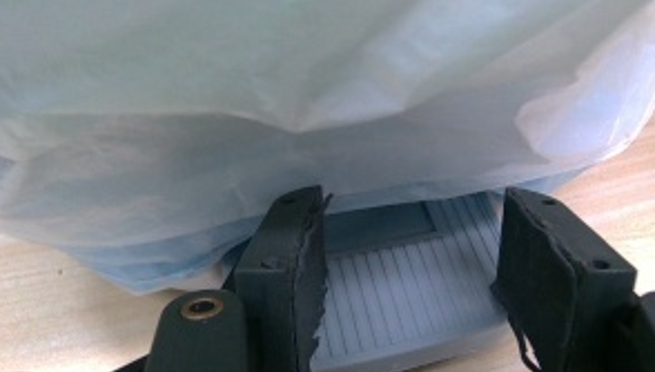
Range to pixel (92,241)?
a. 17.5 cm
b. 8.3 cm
b
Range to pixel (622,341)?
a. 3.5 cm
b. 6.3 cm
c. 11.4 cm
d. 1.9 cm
b
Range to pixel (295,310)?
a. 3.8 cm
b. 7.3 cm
b
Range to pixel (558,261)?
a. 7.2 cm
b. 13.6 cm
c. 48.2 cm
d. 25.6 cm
a
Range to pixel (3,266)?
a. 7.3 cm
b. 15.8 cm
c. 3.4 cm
b
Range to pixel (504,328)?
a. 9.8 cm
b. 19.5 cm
a
